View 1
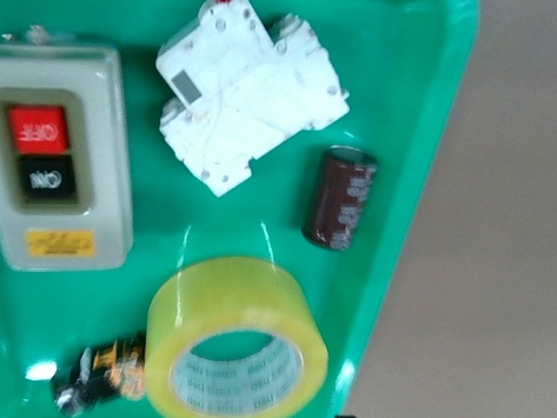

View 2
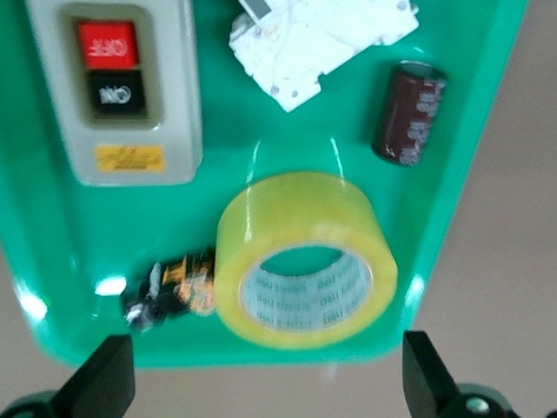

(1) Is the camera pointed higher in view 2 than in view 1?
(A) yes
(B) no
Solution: B
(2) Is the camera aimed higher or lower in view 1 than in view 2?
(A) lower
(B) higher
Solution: B
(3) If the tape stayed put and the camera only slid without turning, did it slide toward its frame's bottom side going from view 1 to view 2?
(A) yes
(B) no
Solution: A
